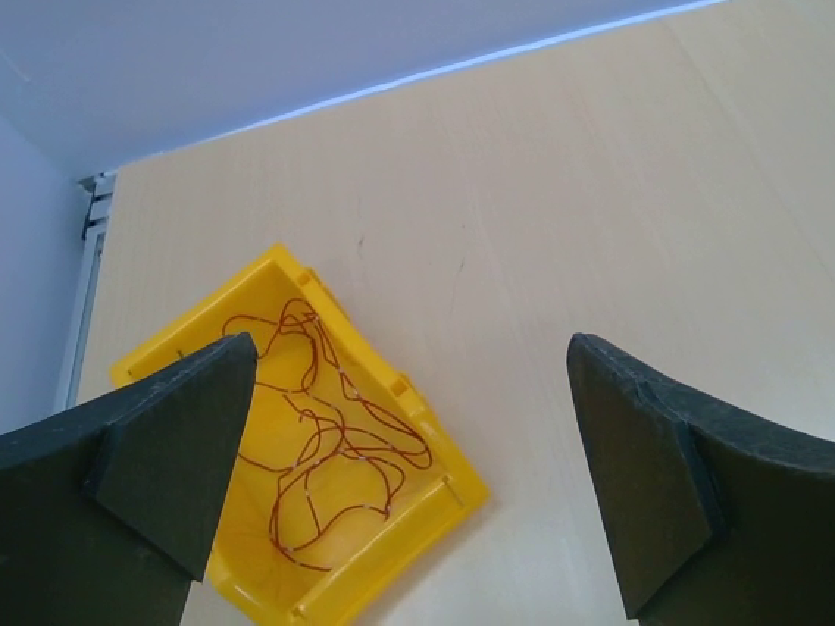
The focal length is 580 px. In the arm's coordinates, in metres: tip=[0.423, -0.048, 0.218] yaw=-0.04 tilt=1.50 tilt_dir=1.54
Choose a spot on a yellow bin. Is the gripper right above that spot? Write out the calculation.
Yellow bin: pixel (349, 479)
Spot straight below the gripper: (497, 517)
Error right in the picture: about -0.084 m
Error up in the picture: about 0.025 m
Picture right, in the arm's axes = (cos(yaw), sin(yaw)) = (cos(-0.04), sin(-0.04)) = (0.999, -0.040)
Picture up, in the arm's axes = (-sin(yaw), cos(yaw)) = (0.040, 0.999)
Move = error right * picture right + error up * picture up = -0.084 * (0.999, -0.040) + 0.025 * (0.040, 0.999) = (-0.083, 0.028) m
Target = tip + move = (0.423, -0.048) + (-0.083, 0.028) = (0.340, -0.020) m
Length of the move = sqrt((-0.083)^2 + 0.028^2) = 0.088 m
Lined up (within 0.02 m)? 0.088 >= 0.02, so no
